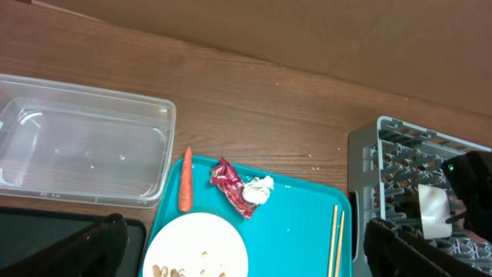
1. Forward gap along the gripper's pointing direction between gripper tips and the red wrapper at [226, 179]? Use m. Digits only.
0.351
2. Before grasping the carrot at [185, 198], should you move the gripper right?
Nope.
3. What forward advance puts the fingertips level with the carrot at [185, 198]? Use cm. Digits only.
30.9
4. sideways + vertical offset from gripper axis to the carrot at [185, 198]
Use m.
left by 0.118, then down by 0.241
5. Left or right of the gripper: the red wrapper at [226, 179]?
left
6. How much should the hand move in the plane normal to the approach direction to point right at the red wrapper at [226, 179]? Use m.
left by 0.042, then down by 0.225
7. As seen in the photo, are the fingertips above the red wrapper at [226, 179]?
Nope.
